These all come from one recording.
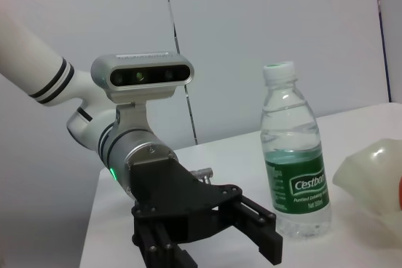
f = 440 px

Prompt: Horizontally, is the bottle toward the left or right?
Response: right

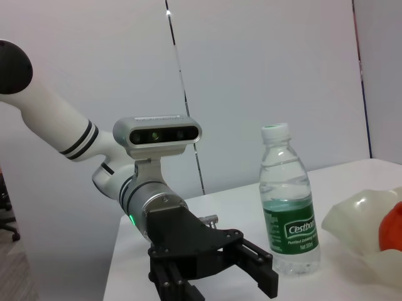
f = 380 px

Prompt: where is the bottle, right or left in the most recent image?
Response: right

